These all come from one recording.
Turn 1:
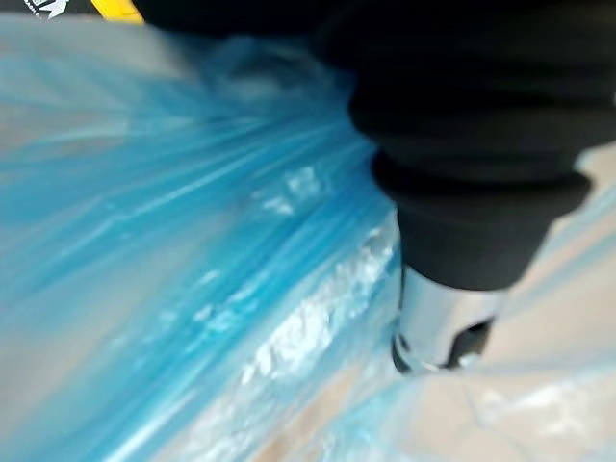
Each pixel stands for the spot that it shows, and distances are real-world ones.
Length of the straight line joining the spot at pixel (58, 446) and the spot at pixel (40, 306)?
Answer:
9.8 centimetres
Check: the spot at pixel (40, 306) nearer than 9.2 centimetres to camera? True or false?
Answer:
False
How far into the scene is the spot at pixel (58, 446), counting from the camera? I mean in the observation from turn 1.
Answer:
19.7 centimetres
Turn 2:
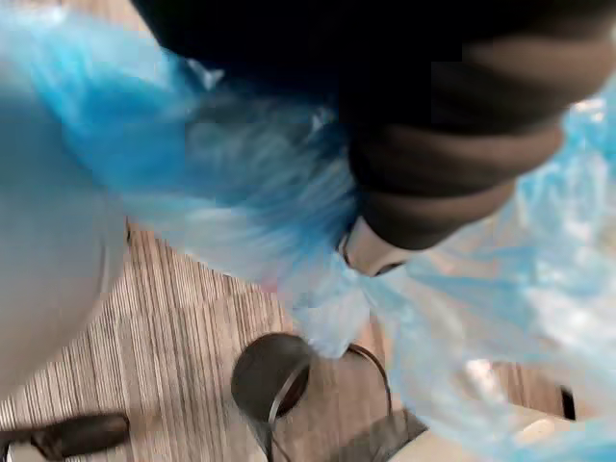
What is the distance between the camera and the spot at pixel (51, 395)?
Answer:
47.8 centimetres
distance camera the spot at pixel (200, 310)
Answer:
60.5 centimetres
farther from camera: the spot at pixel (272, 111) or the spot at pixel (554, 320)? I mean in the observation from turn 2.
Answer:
The spot at pixel (554, 320)
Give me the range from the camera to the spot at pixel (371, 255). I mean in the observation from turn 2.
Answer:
9.2 centimetres
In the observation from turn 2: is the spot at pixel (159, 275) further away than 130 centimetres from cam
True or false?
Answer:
False
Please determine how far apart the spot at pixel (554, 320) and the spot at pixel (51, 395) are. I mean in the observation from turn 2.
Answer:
68.5 centimetres
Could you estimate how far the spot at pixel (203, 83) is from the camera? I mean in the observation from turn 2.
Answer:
8.4 centimetres
